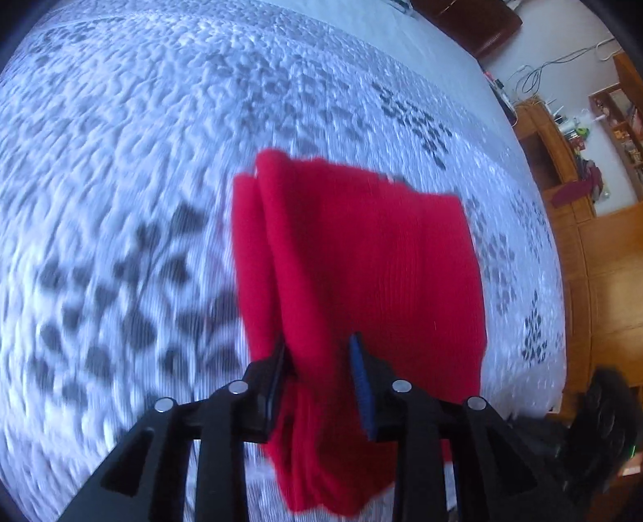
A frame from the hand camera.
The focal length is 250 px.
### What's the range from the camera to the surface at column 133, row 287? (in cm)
11.9

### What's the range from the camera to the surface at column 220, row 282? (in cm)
15.0

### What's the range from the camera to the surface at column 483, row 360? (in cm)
26.5

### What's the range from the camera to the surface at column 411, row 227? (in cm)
20.6

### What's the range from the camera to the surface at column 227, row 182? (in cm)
17.2

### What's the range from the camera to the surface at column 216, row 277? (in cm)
15.0

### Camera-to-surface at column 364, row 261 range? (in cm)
17.2

